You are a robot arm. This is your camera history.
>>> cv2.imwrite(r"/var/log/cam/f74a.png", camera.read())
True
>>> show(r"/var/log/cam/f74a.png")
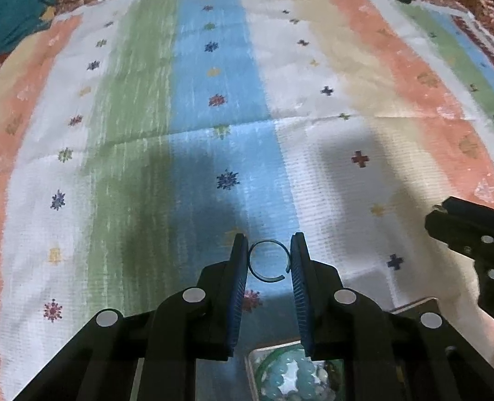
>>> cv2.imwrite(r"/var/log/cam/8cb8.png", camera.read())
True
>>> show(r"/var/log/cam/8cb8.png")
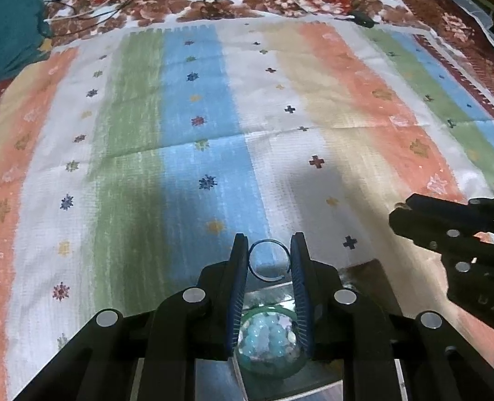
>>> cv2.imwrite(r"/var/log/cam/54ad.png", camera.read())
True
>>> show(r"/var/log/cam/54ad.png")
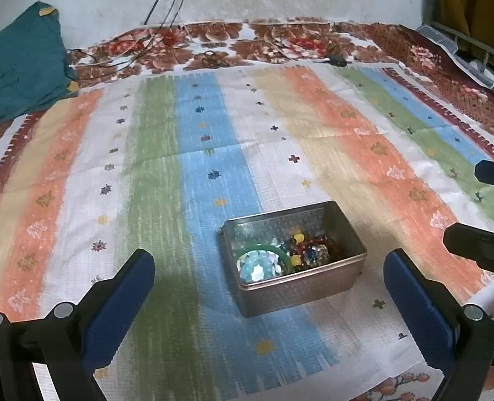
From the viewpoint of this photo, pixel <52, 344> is two inches away.
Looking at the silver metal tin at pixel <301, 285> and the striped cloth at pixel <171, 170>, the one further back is the striped cloth.
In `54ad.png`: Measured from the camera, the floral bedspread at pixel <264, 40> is thirty-seven inches away.
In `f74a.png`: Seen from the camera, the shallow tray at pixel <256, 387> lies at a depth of eight inches.
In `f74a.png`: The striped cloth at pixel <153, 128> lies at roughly twelve inches from the camera.
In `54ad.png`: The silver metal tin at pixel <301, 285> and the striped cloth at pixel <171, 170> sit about twelve inches from each other.
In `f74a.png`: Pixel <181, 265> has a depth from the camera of ten inches.
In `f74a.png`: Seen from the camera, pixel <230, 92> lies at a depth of thirteen inches.
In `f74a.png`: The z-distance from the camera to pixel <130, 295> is nine inches.
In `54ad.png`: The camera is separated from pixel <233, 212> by seventeen inches.
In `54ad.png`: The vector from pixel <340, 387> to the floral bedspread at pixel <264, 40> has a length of forty-one inches.
